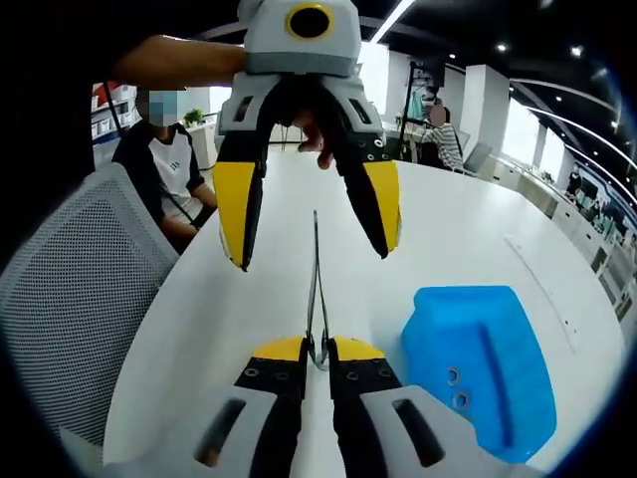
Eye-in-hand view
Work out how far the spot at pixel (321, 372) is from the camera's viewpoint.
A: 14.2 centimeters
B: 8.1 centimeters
A
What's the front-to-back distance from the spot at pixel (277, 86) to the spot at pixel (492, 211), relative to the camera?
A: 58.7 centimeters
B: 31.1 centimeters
B
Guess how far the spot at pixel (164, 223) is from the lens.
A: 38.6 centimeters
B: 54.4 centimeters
B
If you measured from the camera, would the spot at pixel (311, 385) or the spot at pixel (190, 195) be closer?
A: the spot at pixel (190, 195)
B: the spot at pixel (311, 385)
B
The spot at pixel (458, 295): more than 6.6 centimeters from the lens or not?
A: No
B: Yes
B
